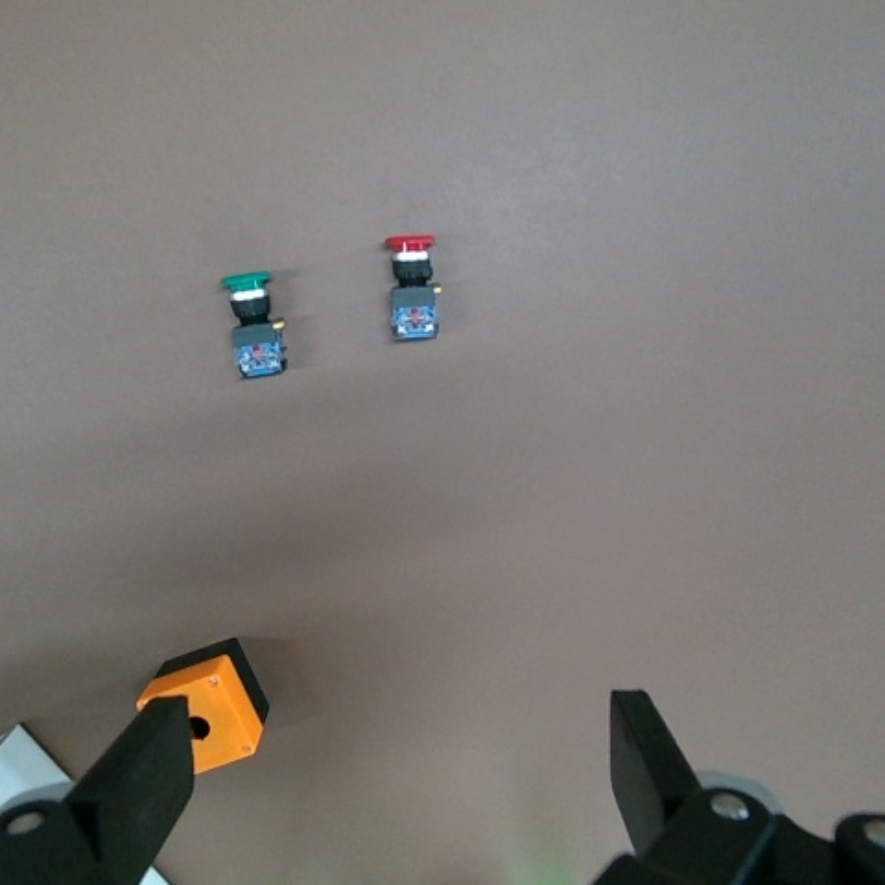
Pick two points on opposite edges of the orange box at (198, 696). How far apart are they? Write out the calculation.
Real size ~ 10.1 cm
Edges: (180, 657), (230, 764)
Size in the image = sqrt((230 - 180)**2 + (764 - 657)**2) = 118 px
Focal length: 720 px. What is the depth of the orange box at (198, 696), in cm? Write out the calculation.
Depth = focal length * real size / size in the image = 720 * 10.1 / 118 = 61.6 cm
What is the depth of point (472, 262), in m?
0.567
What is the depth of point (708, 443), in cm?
60.9
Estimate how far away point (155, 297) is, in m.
0.561
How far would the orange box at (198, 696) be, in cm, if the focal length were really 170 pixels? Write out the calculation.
Depth = focal length * real size / size in the image = 170 * 10.1 / 118 = 14.6 cm
